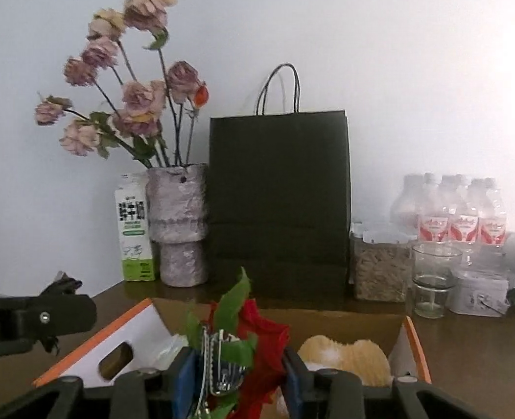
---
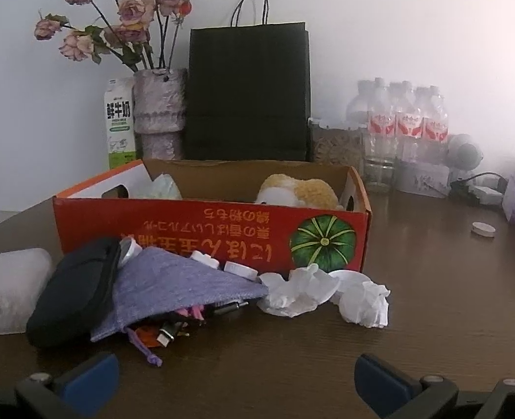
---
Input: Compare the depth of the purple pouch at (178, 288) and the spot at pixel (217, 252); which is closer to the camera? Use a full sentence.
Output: For the purple pouch at (178, 288) versus the spot at pixel (217, 252), closer to the camera is the purple pouch at (178, 288).
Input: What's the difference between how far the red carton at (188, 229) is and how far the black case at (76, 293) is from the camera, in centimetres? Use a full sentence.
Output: The range offset of the red carton at (188, 229) beyond the black case at (76, 293) is 10.2 centimeters.
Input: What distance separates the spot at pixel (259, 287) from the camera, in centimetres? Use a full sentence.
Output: The range from the camera to the spot at pixel (259, 287) is 28.5 centimeters.
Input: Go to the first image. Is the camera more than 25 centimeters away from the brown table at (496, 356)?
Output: Yes.
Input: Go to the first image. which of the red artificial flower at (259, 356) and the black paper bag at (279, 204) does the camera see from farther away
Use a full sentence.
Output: Out of the red artificial flower at (259, 356) and the black paper bag at (279, 204), the one further from the camera is the black paper bag.
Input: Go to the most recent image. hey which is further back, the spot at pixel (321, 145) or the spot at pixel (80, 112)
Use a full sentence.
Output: As for the spot at pixel (321, 145) and the spot at pixel (80, 112), the farther away is the spot at pixel (80, 112).
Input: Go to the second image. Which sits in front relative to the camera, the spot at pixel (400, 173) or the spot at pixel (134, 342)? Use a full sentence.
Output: Checking the spot at pixel (400, 173) against the spot at pixel (134, 342), the one with less depth is the spot at pixel (134, 342).
